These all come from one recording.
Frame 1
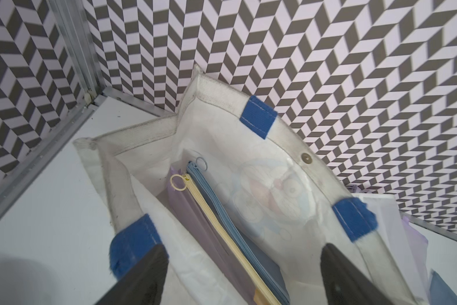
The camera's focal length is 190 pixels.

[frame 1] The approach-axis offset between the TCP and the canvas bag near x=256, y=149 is 0.152 meters.
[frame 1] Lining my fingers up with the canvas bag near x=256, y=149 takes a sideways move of 0.036 meters right.
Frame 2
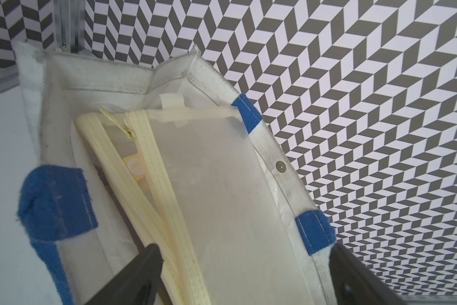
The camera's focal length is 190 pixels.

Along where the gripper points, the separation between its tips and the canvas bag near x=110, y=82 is 0.095 meters.
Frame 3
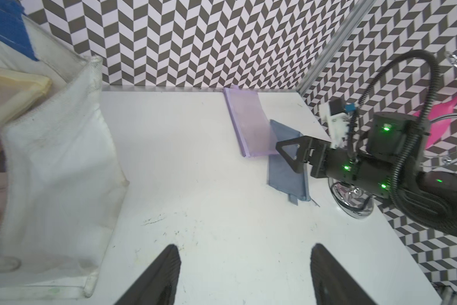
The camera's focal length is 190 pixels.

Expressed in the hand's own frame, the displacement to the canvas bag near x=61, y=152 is 0.127 meters left, 0.011 meters up and 0.065 meters forward.
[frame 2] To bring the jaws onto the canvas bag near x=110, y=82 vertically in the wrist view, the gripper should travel 0.053 meters up.
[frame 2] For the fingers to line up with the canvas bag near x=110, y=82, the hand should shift 0.095 meters left.
